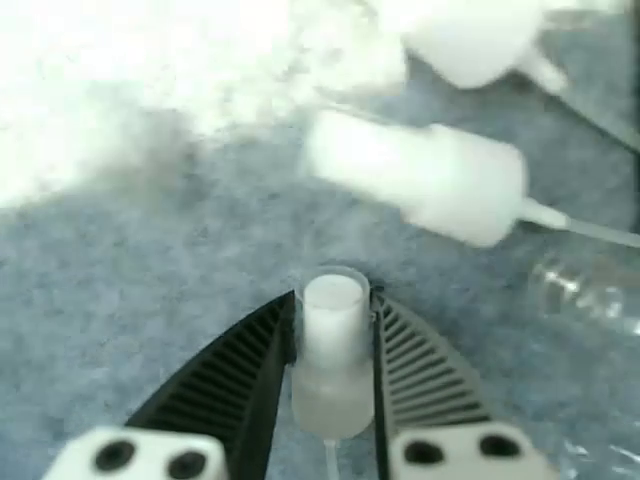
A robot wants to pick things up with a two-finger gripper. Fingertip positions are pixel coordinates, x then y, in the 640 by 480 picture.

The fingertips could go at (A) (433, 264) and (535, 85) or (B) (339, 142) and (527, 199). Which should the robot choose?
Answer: A

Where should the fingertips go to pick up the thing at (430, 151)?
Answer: [[406, 255], [490, 69]]

